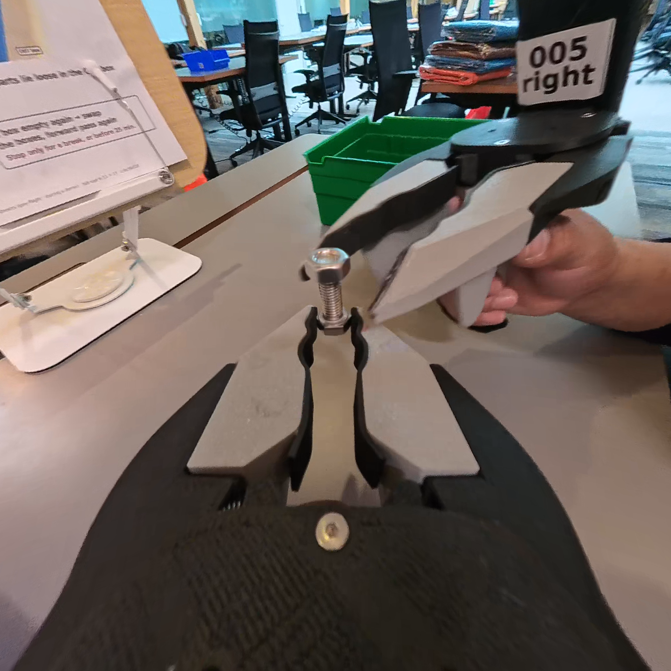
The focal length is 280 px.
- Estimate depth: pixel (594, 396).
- 23 cm
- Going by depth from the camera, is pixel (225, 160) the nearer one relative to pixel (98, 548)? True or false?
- false
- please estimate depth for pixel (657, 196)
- 197 cm
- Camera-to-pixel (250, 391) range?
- 8 cm
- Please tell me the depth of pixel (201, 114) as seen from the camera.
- 476 cm
